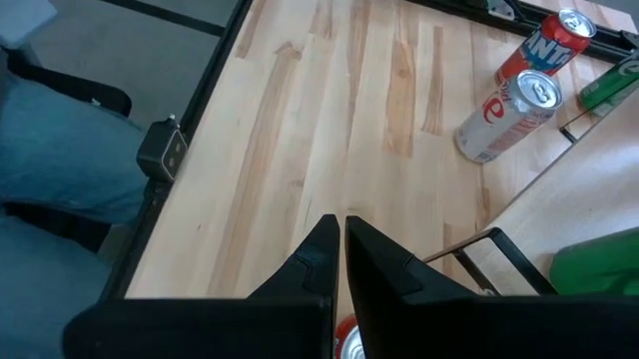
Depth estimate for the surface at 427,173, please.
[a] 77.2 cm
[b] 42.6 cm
[b]
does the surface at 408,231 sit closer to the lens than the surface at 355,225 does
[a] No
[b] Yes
[a]
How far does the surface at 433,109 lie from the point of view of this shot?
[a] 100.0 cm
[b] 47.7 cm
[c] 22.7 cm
[b]
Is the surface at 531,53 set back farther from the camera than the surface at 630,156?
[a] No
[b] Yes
[b]
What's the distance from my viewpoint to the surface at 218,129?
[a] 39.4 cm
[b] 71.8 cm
[a]
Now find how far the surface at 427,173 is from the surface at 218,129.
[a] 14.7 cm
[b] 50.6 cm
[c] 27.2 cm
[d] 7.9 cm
[c]
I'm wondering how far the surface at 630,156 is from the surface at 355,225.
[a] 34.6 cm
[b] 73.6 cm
[a]
